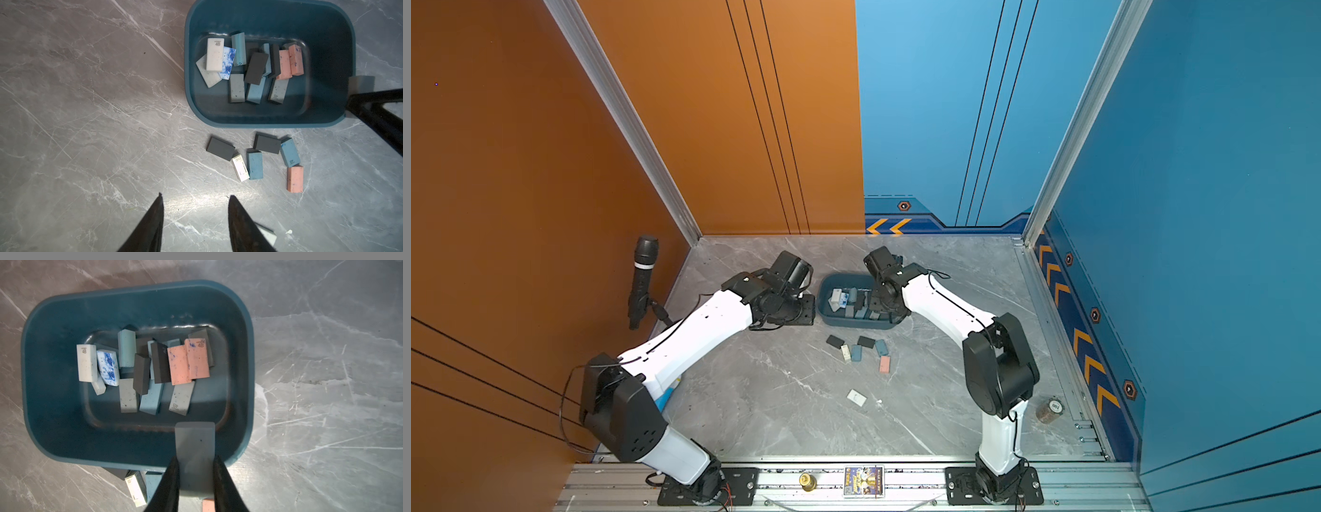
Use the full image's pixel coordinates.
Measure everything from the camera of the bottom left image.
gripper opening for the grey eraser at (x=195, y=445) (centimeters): 2
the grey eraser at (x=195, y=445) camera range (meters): 0.09
